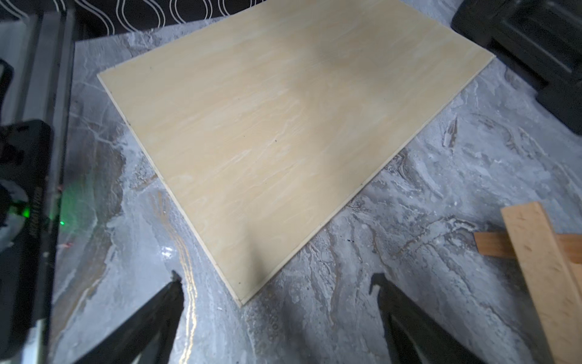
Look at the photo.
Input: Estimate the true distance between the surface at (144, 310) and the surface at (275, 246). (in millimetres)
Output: 111 mm
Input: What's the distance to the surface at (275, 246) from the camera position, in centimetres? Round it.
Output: 18 cm
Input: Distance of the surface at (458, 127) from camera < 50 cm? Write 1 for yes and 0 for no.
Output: 1
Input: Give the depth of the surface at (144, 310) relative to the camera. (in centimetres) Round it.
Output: 7 cm
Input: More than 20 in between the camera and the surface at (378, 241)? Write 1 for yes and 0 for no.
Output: 0
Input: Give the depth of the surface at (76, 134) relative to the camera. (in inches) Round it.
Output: 8 in
